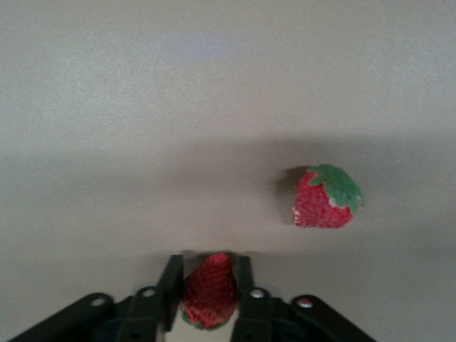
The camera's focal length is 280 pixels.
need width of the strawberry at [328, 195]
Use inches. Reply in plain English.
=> About 1.2 inches.
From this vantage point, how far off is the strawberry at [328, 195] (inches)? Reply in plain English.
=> That's 5.0 inches.
